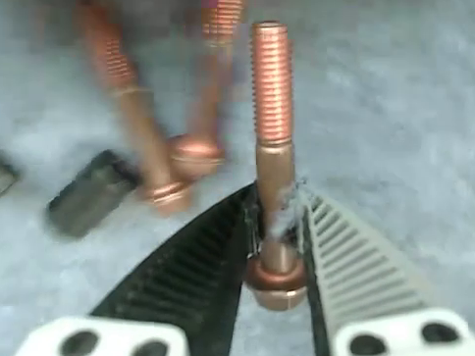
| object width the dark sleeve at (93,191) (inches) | 0.7 |
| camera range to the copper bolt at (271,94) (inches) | 4.3 |
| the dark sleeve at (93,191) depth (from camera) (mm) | 151 |
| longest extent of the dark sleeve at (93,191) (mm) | 35 |
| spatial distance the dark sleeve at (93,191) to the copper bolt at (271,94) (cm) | 8.0 |
